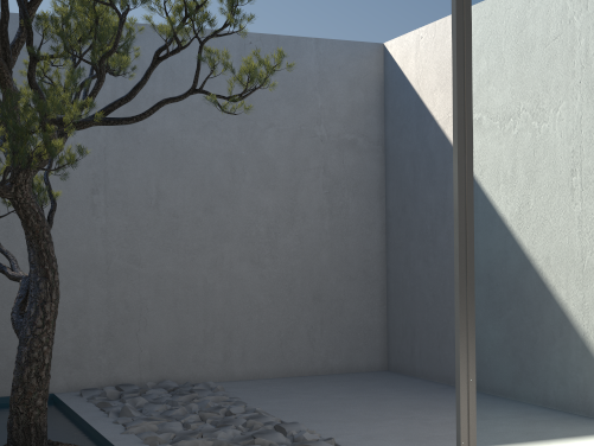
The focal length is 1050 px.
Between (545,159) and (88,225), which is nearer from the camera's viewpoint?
(545,159)

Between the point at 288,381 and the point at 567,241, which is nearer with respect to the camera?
the point at 567,241

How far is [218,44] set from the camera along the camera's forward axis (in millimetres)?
8356

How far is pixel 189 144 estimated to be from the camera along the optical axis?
825cm

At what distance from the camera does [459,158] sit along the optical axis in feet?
7.92

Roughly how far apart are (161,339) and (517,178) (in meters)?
5.94

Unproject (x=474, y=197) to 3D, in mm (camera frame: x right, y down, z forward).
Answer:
(418, -60, 2439)

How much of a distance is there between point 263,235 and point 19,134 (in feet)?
14.3

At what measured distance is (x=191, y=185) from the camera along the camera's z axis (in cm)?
824

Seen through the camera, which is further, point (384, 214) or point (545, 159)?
point (384, 214)

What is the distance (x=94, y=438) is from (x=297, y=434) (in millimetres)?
1289

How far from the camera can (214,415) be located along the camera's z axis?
21.1 feet

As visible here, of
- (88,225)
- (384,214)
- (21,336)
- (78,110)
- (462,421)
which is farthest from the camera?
(384,214)

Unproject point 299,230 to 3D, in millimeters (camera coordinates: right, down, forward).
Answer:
(24, 64, 8547)

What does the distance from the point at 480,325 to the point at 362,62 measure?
6538 mm

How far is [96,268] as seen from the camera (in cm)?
798

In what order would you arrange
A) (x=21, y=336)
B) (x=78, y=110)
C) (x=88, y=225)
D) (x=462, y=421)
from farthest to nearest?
(x=88, y=225) > (x=21, y=336) > (x=78, y=110) > (x=462, y=421)

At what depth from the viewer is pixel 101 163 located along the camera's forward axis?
26.3 feet

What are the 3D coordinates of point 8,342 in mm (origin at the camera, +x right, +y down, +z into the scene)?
(-2055, 860, 7748)

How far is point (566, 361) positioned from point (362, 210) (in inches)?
246

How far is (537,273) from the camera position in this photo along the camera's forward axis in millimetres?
2494

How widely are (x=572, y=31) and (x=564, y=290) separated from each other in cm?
64

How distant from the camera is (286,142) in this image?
336 inches
